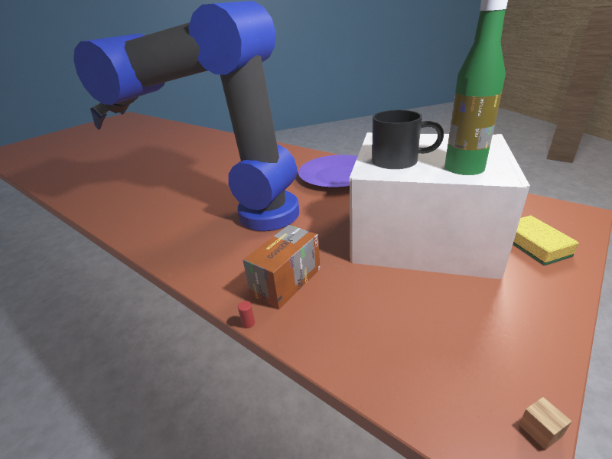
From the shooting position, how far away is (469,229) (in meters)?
0.551

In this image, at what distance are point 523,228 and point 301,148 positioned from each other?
721mm

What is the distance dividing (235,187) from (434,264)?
16.42 inches

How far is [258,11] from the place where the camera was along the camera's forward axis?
614mm

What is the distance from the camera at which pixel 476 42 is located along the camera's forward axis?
1.521ft

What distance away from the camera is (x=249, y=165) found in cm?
69.2

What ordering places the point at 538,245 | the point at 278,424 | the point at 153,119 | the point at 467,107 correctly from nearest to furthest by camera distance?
1. the point at 467,107
2. the point at 538,245
3. the point at 278,424
4. the point at 153,119

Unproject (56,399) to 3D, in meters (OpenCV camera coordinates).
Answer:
(-0.959, 0.655, 1.361)

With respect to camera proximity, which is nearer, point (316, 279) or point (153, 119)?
point (316, 279)

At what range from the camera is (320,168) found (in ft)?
3.311

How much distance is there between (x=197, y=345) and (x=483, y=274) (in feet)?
4.221

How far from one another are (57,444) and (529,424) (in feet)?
4.848

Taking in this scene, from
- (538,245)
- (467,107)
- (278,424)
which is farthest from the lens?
(278,424)

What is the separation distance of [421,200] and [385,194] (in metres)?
0.055

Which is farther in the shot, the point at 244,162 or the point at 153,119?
the point at 153,119

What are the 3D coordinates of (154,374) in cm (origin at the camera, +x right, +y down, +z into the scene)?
(-60.8, 58.4, 142.3)

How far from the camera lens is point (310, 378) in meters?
0.457

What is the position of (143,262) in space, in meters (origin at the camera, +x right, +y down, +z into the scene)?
(-0.322, 0.066, 0.699)

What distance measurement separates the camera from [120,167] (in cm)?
115.1

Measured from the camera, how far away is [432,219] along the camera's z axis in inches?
21.96

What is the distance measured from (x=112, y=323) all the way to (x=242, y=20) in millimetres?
1585

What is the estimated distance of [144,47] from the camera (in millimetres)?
614

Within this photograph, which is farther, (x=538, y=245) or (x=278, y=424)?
(x=278, y=424)
